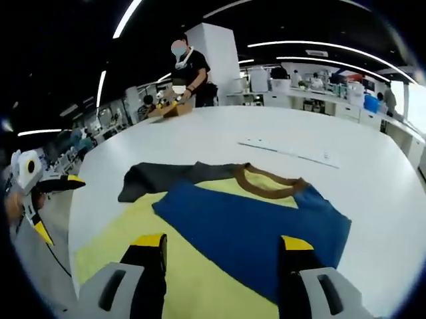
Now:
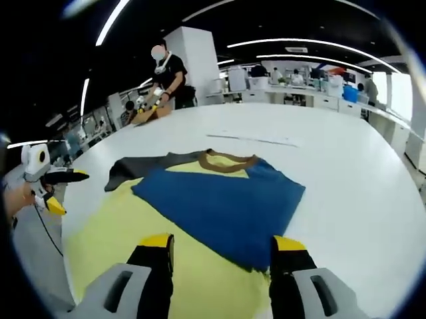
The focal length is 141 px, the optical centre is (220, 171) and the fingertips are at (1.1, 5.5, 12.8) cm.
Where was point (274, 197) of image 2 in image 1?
[325, 235]
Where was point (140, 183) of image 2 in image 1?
[163, 199]
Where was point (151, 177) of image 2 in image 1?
[177, 193]
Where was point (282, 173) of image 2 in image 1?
[330, 204]
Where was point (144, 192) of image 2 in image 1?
[169, 214]
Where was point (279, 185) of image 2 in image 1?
[329, 219]
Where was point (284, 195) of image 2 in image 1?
[334, 233]
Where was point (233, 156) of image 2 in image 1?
[275, 176]
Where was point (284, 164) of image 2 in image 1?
[324, 187]
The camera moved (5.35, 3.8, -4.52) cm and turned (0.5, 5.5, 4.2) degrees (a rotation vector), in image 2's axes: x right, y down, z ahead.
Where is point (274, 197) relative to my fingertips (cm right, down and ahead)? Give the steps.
Same point in image 1: (325, 235)
Lens distortion: too large to triangulate
Depth by eye ≈ 19.3 cm
Right of the camera ≈ 7.9 cm
Down from the camera ≈ 3.8 cm
From the fingertips = (right, down, depth) − fingertips = (7.9, 3.8, 19.3) − (1.1, 5.5, 12.8) = (6.8, -1.7, 6.5) cm
Between the fingers? no
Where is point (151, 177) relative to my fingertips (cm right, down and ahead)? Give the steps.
Same point in image 1: (177, 193)
Lens distortion: small
Corrected for the turn = (177, 193) rotated by (-0.5, -5.5, -4.2) degrees = (164, 199)
Shift in y = 199 − 177 = 22 px
Pixels from centre = 199 − 171 = 28 px
Depth = (focal length × move down − pixels from centre × move ahead) ÷ shift = (141 × 3.8 − 28 × (-4.52)) ÷ 22 = (535.8 − (-126.56)) ÷ 22 = 662.36 ÷ 22 = 30.1 cm
Right of the camera ≈ -16.0 cm
Down from the camera ≈ 1.2 cm
From the fingertips = (right, down, depth) − fingertips = (-16.0, 1.2, 30.1) − (1.1, 5.5, 12.8) = (-17.1, -4.3, 17.3) cm
Between the fingers? no
